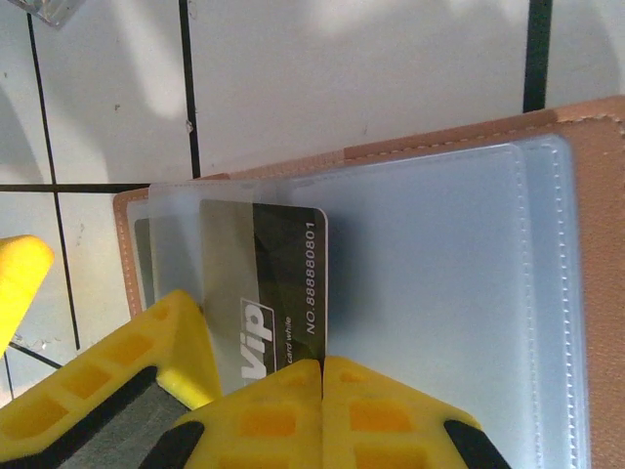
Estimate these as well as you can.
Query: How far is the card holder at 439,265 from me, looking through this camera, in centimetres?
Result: Approximately 8.6 centimetres
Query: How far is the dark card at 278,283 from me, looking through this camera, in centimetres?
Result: Approximately 9.8 centimetres
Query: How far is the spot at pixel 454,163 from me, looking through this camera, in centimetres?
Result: Approximately 8.2 centimetres
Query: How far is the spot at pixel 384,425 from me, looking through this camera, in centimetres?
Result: Approximately 7.0 centimetres
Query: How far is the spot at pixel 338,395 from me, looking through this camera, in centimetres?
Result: Approximately 7.2 centimetres
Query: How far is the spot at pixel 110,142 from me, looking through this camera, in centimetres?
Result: Approximately 15.4 centimetres
